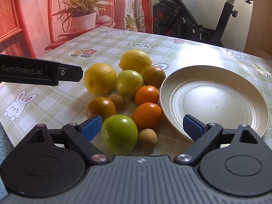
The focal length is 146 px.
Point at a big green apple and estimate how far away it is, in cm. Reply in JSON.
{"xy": [119, 133], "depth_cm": 15.1}
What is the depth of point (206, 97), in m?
0.23
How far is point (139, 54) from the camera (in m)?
0.27
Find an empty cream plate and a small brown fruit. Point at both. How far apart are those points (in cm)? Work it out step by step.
Empty cream plate: pixel (214, 100), depth ≈ 22.8 cm
Small brown fruit: pixel (147, 138), depth ≈ 16.0 cm
Difference across the image ≈ 12.4 cm
Depth difference = 22.8 − 16.0 = 6.8 cm
Total distance = √(difference across the image² + depth difference²) = √(12.4² + 6.8²) = 14.1 cm
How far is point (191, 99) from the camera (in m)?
0.23
